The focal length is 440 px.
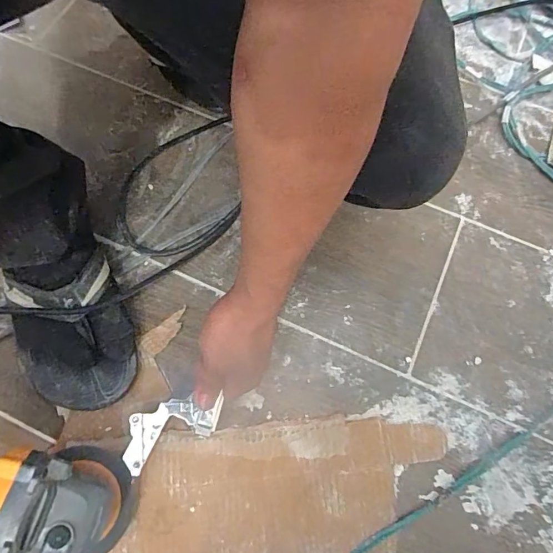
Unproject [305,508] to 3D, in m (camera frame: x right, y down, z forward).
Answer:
(0.026, 0.210, 0.401)

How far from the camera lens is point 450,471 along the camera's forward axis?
1.365 feet

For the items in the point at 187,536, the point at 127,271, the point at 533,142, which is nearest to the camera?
the point at 187,536

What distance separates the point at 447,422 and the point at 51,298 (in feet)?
1.307

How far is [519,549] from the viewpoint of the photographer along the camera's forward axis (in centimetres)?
39.5

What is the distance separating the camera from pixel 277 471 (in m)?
0.413

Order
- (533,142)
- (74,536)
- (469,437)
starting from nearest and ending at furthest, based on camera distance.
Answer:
(74,536) → (469,437) → (533,142)

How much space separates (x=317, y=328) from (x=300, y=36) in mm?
308

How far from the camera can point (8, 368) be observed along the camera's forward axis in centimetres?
44.4

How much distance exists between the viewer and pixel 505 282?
484mm

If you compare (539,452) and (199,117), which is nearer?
(539,452)

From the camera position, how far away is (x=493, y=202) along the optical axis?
1.696 ft

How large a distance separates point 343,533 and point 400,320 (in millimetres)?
210

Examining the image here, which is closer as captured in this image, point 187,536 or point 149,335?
point 187,536

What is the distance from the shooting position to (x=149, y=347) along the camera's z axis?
455 millimetres

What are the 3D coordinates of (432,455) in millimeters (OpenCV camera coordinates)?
(149, 171, 422)

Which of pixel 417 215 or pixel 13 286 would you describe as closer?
pixel 13 286

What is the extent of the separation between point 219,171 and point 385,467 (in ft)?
1.207

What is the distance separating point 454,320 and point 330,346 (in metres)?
0.136

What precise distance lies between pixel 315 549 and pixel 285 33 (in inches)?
15.75

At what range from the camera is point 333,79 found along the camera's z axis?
22.0cm

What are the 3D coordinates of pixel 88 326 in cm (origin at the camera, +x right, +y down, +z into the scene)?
(-18.3, 4.9, 42.8)

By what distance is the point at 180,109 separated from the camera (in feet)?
1.837
